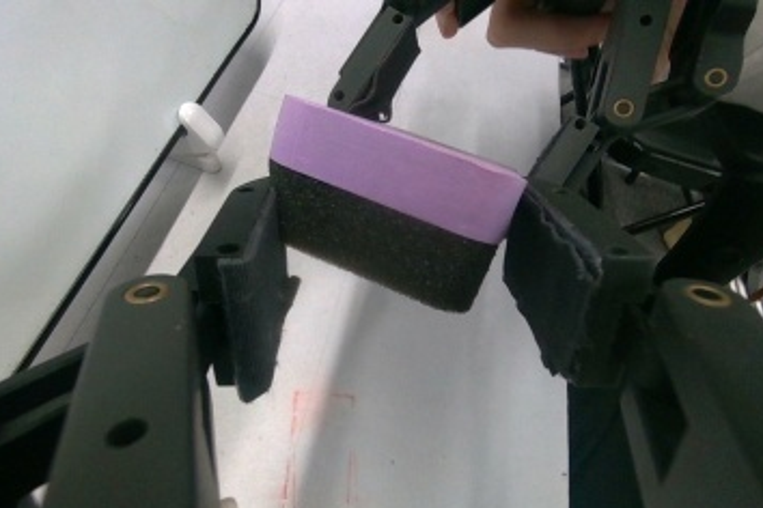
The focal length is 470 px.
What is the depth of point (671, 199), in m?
1.37
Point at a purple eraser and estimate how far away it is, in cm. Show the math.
Pixel: (447, 188)
Endpoints: (277, 125), (512, 212)
Span in pixels = sqrt((512 - 277)**2 + (212 - 125)**2) = 251 px
Physical span ~ 5.3 cm
Distance from the camera = focal length * physical span / span in pixels = 470 * 5.3 / 251 = 9.9 cm
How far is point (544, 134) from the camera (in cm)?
30.0
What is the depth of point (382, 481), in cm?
17.3
